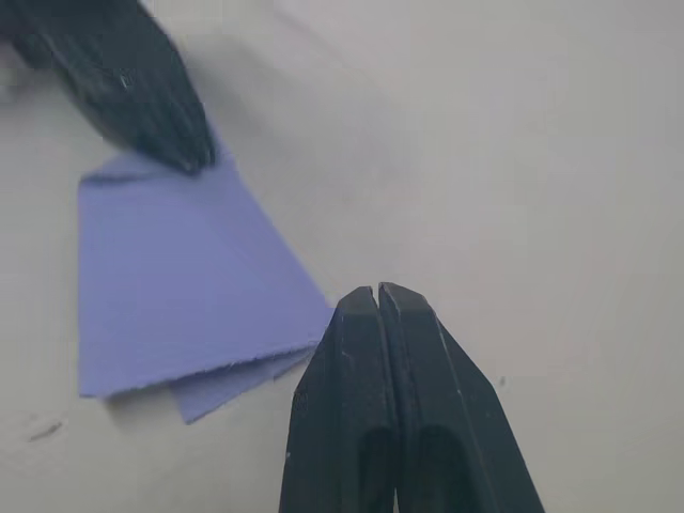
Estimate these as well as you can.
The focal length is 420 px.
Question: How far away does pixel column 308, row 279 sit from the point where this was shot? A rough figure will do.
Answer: about 0.13 m

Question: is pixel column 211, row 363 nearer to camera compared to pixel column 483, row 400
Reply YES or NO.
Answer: NO

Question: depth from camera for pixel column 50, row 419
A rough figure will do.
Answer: about 0.10 m

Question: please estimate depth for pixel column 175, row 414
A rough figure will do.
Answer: about 0.10 m

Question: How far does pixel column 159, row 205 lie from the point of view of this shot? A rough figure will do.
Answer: about 0.14 m

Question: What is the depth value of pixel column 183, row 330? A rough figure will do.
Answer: about 0.11 m

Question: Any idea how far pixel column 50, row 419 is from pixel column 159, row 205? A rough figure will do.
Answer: about 0.07 m

